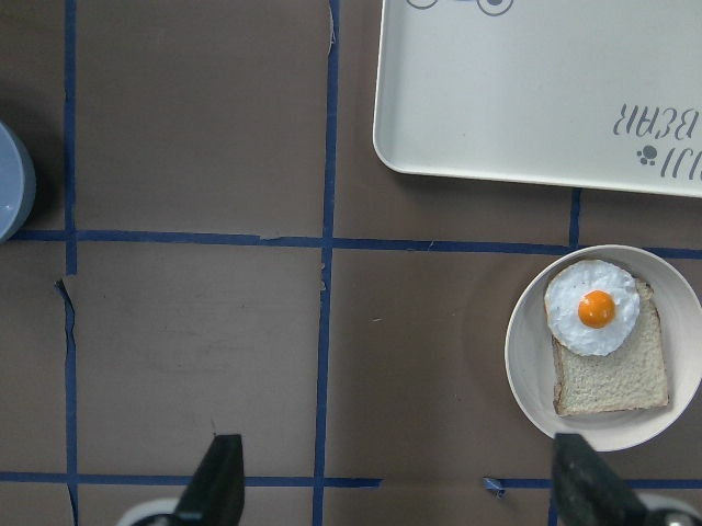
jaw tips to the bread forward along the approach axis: 13 inches
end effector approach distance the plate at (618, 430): 13 inches
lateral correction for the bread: right: 10 inches
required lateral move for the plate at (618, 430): right
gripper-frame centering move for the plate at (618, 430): right: 10 inches / down: 6 inches
